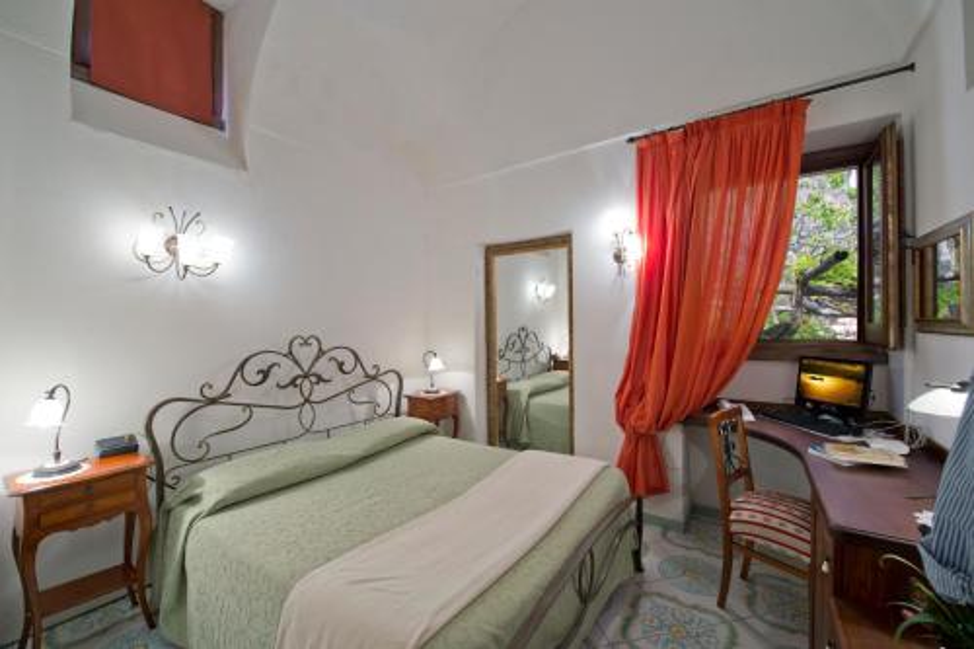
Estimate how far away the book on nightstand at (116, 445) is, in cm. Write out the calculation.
Opposite edges: (94, 449), (138, 441)
Physical size ~ 23.0 cm
Size in the image = sqrt((138 - 94)**2 + (449 - 441)**2) = 45 px
Focal length ~ 410 px
Distance = focal length * physical size / size in the image = 410 * 23.0 / 45 = 209.6 cm
